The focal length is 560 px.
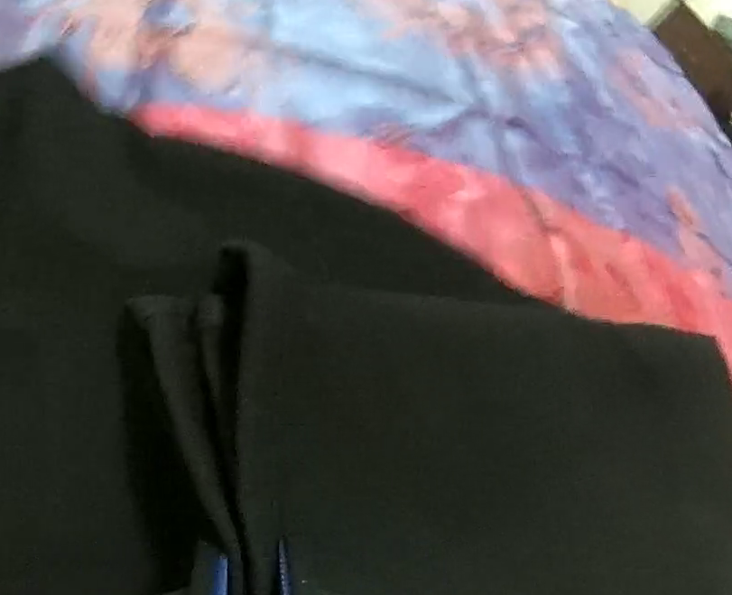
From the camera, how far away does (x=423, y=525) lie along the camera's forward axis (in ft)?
0.494

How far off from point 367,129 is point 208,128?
0.085 meters

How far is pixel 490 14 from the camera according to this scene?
1.492ft

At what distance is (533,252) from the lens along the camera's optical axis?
0.292 m

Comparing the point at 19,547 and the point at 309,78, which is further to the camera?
the point at 309,78

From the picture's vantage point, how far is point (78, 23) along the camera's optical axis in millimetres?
232

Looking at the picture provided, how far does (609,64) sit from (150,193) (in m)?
0.578

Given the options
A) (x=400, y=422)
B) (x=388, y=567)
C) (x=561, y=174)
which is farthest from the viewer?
(x=561, y=174)

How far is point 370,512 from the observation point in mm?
144

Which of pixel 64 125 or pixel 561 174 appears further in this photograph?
pixel 561 174

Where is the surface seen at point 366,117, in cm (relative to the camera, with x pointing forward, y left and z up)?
(28.5, -0.3, 9.5)

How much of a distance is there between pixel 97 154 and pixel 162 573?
0.136m

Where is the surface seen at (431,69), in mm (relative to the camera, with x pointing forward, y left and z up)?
(348, -49, 151)

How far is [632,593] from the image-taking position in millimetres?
173

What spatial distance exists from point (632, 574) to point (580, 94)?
0.412m

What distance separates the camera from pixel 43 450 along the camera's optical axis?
0.119 meters

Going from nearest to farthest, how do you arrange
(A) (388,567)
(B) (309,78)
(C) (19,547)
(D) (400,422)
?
(C) (19,547), (A) (388,567), (D) (400,422), (B) (309,78)

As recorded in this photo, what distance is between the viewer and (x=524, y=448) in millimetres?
180

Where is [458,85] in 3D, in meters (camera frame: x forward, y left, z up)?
(0.354, -0.066, 0.143)

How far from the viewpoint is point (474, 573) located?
150 millimetres

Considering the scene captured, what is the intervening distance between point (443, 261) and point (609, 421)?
0.093m

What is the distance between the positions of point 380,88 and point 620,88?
371 mm
